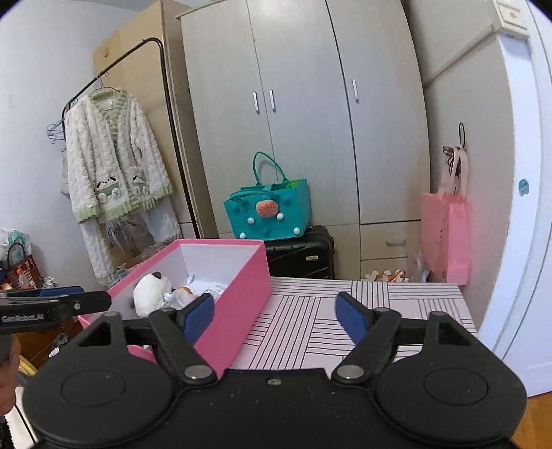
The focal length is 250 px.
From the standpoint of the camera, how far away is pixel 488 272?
49.7 cm

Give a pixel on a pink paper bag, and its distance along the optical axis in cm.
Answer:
(445, 238), 66.6 cm

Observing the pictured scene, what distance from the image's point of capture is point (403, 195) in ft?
3.424

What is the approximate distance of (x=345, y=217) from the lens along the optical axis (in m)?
1.145

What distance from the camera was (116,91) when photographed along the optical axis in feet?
3.170

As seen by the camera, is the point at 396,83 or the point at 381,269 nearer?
the point at 396,83

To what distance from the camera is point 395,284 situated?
46.0 centimetres

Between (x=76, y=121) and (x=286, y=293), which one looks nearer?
(x=286, y=293)

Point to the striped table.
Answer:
(397,304)

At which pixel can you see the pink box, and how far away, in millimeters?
(238, 304), 369 millimeters

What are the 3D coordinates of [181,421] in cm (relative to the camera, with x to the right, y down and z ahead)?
(-1.9, 3.7, 4.1)

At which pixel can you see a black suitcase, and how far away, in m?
(304, 254), 1.010 m

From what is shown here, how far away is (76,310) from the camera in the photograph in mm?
154

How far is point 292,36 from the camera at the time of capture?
0.851 metres

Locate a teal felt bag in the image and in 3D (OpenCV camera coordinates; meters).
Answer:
(267, 214), at (-0.023, -0.099, 0.981)

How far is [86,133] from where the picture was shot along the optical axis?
2.821 feet

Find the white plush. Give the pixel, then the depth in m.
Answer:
(152, 297), 0.386 m

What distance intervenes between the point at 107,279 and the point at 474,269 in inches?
59.45

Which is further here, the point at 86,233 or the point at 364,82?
the point at 86,233

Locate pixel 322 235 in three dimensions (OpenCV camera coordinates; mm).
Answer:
(198, -20, 1043)

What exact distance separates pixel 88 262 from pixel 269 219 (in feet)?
4.447

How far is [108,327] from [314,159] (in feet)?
3.576

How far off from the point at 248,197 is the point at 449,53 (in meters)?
0.933
